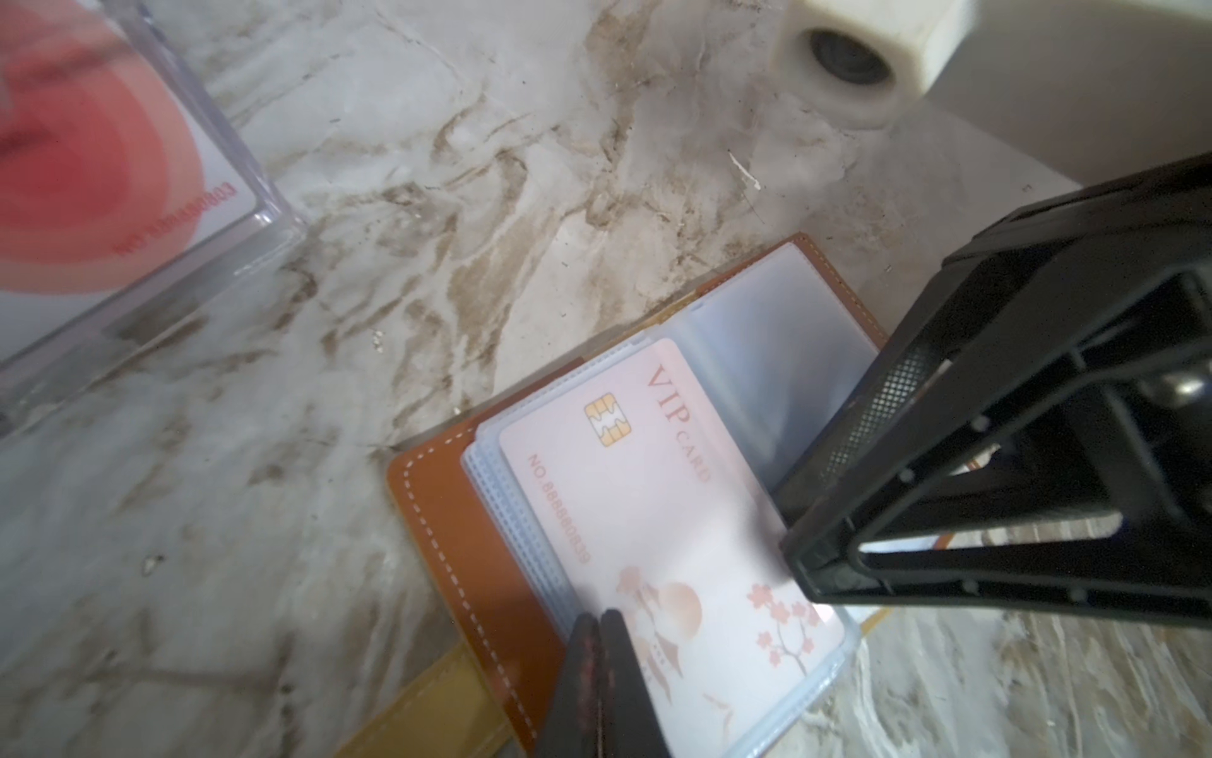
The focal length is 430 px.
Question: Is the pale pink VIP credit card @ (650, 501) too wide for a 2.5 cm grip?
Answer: Yes.

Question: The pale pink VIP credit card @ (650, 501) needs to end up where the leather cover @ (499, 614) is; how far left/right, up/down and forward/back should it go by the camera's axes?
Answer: Left 4 cm, down 2 cm, back 1 cm.

